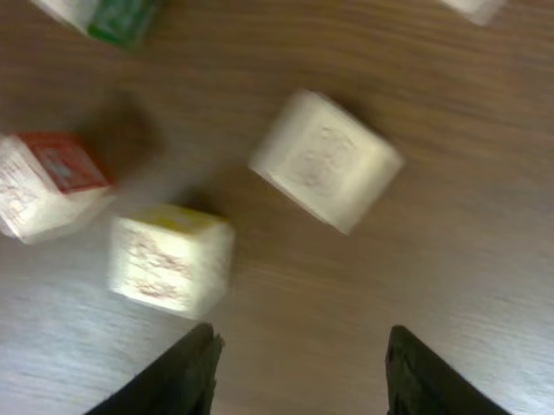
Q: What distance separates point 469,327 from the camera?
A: Maybe 14.3 centimeters.
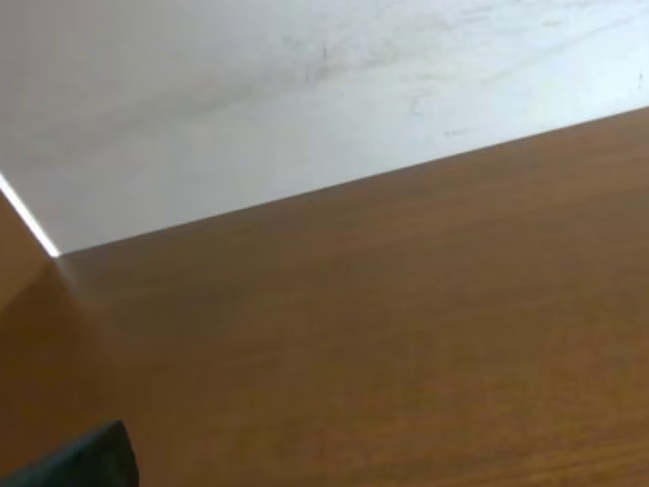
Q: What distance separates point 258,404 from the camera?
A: Maybe 38.5 centimeters.
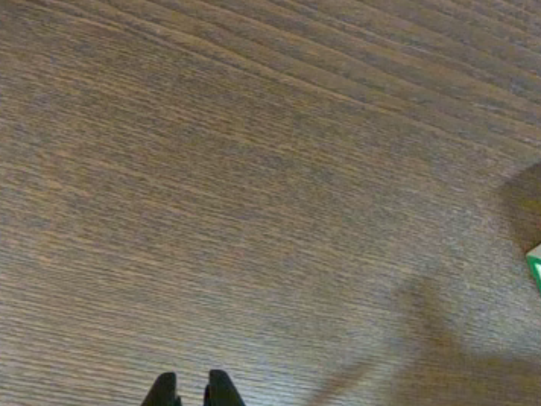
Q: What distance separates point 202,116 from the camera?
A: Maybe 17.3 centimeters.
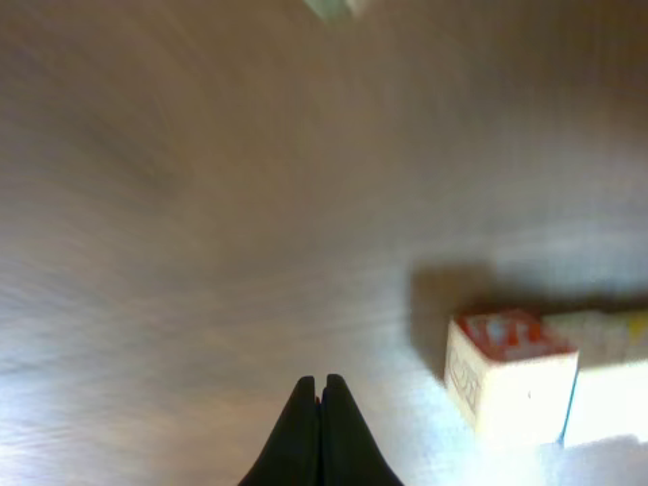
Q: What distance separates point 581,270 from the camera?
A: Maybe 15.9 centimeters.
